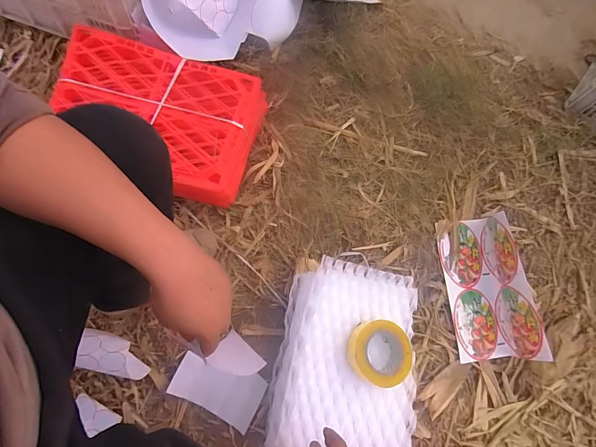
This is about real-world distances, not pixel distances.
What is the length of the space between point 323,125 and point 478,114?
0.403 meters

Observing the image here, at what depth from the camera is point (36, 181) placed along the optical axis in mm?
297

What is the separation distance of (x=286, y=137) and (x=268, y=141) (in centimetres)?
5.1

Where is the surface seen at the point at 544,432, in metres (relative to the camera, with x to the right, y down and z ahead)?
(0.563, 0.478, 0.786)

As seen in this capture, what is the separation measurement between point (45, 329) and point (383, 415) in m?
0.597

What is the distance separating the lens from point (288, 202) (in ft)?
2.675

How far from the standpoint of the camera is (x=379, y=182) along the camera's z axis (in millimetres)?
837

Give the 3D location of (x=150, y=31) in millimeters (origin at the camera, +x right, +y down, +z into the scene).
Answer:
(-334, -434, 764)

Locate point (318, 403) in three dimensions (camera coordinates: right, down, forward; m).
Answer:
(0.038, 0.343, 0.650)

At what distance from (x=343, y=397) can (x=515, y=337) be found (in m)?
0.440

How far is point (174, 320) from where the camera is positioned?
1.190 feet

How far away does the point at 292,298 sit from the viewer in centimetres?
72.4

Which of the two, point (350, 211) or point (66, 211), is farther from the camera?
point (350, 211)

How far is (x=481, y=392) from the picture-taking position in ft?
2.596

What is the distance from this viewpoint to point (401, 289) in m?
0.750

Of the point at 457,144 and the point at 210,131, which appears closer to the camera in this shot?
the point at 210,131

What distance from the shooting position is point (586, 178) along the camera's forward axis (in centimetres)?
90.0

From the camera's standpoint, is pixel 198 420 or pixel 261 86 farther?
pixel 261 86

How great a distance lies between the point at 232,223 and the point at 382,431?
21.03 inches

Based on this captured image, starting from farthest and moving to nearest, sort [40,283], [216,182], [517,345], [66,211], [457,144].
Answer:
[457,144] → [517,345] → [216,182] → [40,283] → [66,211]

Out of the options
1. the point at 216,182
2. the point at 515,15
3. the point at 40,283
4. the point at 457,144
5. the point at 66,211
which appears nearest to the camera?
the point at 66,211

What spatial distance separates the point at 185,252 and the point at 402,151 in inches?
26.58

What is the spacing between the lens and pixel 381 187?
0.836 m
